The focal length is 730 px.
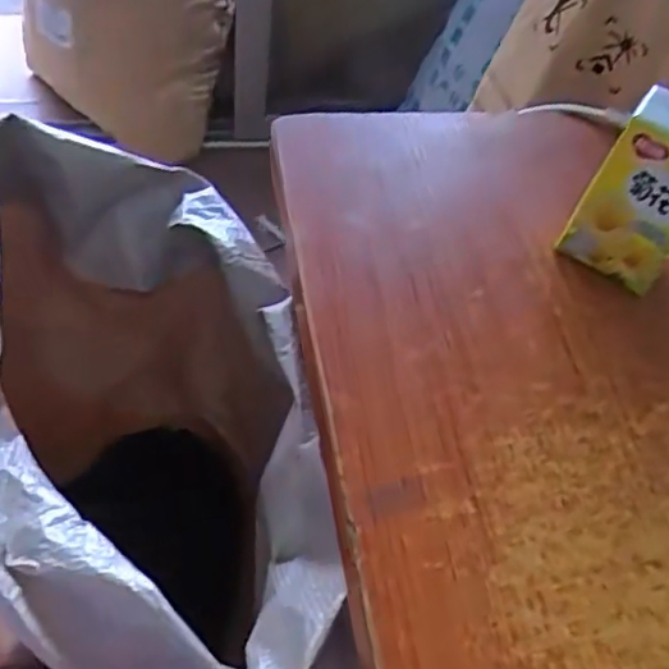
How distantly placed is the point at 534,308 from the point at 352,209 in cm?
13.3

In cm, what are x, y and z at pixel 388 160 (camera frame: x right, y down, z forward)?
(3.6, -11.8, 50.4)

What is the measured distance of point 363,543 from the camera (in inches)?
14.16

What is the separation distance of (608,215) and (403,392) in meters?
0.17

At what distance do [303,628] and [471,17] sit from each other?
2.984ft

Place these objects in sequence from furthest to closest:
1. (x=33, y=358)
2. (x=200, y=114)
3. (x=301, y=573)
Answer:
(x=200, y=114)
(x=33, y=358)
(x=301, y=573)

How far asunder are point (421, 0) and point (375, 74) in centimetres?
13.8

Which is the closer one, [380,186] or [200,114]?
[380,186]

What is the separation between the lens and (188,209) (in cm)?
55.1

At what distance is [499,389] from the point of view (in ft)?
1.40

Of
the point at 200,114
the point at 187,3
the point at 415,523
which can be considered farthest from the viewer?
the point at 200,114

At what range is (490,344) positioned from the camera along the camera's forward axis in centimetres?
44.4

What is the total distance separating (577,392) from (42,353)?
0.52 m

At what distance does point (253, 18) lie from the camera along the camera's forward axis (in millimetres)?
1196

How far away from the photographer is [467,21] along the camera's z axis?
1058 millimetres

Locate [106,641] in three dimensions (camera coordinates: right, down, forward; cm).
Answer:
(-12.3, 16.6, 38.3)

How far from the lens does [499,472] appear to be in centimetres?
39.4

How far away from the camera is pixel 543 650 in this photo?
34.2 centimetres

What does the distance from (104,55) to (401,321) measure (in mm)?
973

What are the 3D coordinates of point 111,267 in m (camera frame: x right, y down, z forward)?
(-0.175, -0.052, 0.570)

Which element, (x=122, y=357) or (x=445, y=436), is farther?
(x=122, y=357)

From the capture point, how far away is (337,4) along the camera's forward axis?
118.1cm
